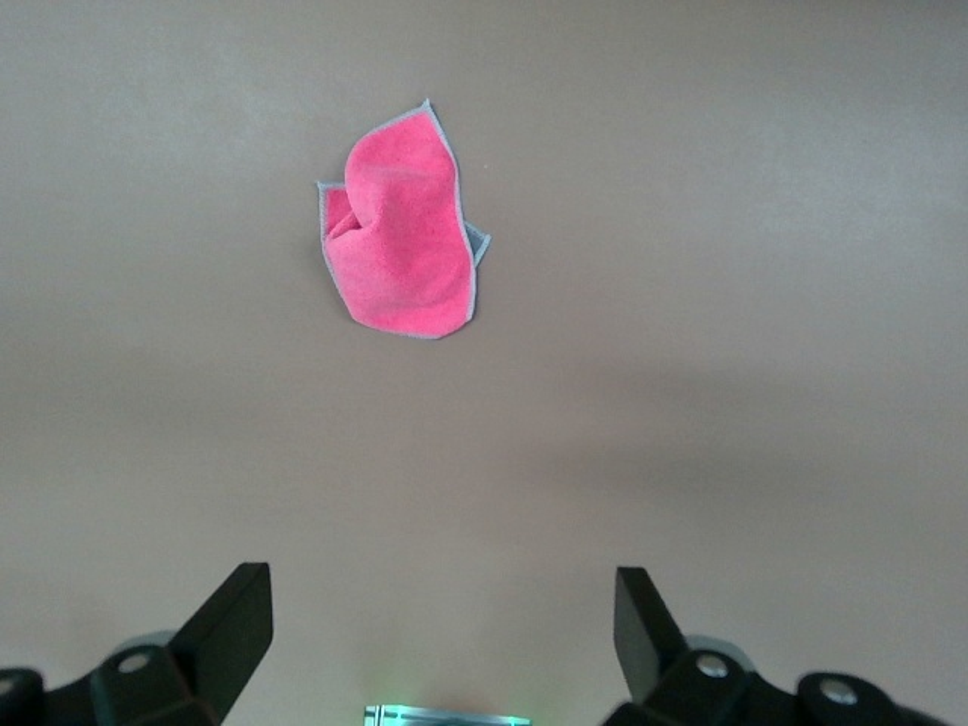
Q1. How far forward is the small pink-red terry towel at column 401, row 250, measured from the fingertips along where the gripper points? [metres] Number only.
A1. 0.364

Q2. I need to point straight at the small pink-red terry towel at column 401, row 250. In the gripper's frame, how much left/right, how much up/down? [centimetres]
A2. left: 6.1 and up: 11.9

